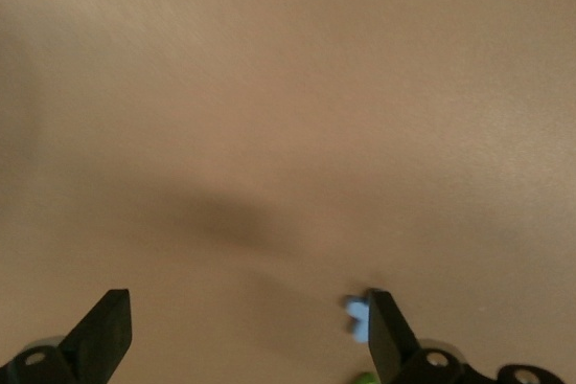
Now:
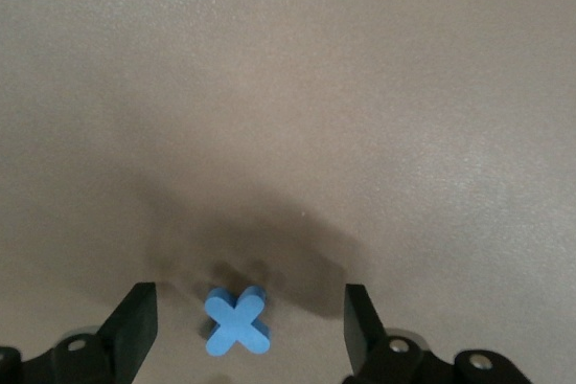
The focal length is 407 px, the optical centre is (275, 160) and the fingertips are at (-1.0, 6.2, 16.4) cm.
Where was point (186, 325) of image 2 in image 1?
[332, 326]
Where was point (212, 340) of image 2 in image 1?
[358, 332]
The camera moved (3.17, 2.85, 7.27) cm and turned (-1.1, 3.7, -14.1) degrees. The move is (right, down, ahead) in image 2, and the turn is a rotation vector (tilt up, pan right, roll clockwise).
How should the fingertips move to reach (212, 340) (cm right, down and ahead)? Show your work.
Same point in image 1: (358, 332)
Lens distortion: small
Without the rotation = (358, 332) rotated by (1.1, -3.7, 14.1) degrees = (288, 333)
Disparity in x = 288 - 212 = 76 px
Pixels from centre = 288 - 275 = 13 px
Depth = (focal length * move right - pixels from centre * move ahead) / disparity = (407 * 3.17 - 13 * 7.27) / 76 = (1290.19 - 94.51) / 76 = 1195.68 / 76 = 15.7 cm
Right of the camera = (x - centre x) * depth / focal length = (212 - 275) * 15.7 / 407 = -2.4 cm
Down from the camera = (y - centre y) * depth / focal length = (340 - 160) * 15.7 / 407 = 6.9 cm
Offset = (right, down, depth) - fingertips = (-2.4, 6.9, 15.7) - (-1.0, 6.2, 16.4) = (-1.4, 0.7, -0.7) cm
Between the fingers? yes
